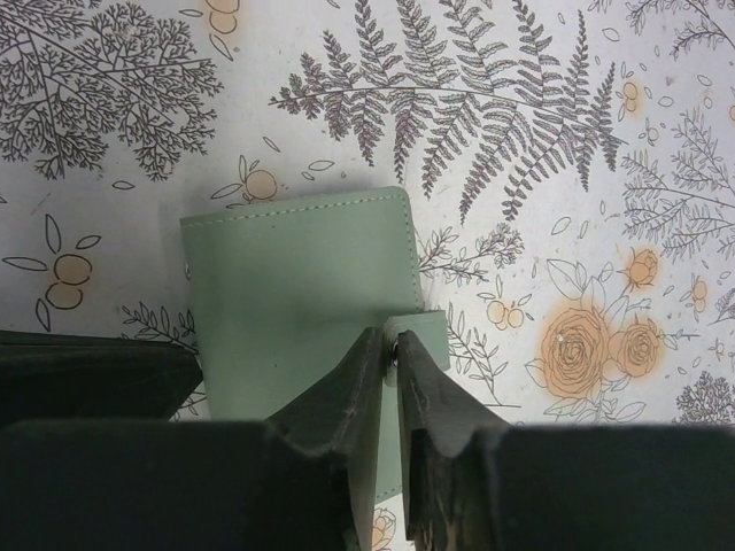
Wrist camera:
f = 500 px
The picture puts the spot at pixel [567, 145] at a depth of 21.3 centimeters.
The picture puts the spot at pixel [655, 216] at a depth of 23.5 centimeters.
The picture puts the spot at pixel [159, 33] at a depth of 15.4 centimeters.
